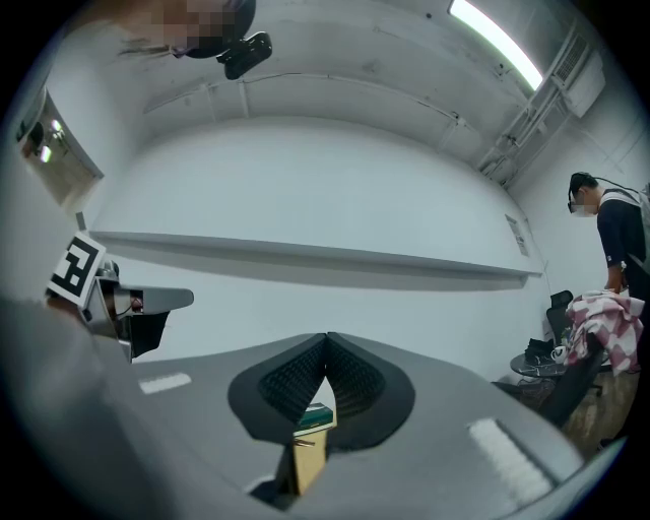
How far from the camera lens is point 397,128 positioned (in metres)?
1.364

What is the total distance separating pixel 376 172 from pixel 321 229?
2.243 feet

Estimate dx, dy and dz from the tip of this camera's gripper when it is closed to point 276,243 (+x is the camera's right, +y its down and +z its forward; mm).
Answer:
(-228, -124, 611)

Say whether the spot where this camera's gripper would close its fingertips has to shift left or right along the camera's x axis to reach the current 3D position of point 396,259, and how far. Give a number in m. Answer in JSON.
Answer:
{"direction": "right", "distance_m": 0.408}

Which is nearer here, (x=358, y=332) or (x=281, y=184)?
(x=358, y=332)

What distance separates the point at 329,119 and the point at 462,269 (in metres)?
1.967

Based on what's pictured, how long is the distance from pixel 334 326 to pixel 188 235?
929 mm

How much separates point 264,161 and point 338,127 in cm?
93.5

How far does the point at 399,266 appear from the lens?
0.910 meters

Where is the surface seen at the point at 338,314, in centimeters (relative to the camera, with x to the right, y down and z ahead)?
(6.7, 29.2, 76.4)

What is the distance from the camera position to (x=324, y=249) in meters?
0.753

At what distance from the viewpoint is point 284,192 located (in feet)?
2.770

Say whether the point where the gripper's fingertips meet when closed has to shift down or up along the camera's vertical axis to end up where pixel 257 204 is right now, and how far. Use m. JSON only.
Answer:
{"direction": "up", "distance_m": 0.351}

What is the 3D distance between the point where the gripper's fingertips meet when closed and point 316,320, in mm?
686

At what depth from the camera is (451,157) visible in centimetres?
145.1

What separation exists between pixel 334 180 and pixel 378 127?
1.225 metres

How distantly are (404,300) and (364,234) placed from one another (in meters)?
0.460

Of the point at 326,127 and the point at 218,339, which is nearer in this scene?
the point at 218,339

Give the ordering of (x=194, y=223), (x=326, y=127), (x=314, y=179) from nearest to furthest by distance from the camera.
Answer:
(x=194, y=223)
(x=314, y=179)
(x=326, y=127)

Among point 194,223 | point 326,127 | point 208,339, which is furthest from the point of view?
point 326,127

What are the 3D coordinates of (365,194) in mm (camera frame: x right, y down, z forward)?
(247, -398, 906)

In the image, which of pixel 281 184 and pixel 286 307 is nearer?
pixel 286 307

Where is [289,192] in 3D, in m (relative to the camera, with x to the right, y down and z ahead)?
(-0.209, -0.385, 0.848)

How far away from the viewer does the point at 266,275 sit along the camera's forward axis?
0.801 meters

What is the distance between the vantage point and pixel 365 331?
29.12 inches

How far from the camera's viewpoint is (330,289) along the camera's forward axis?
811 mm

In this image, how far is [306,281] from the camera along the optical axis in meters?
0.813
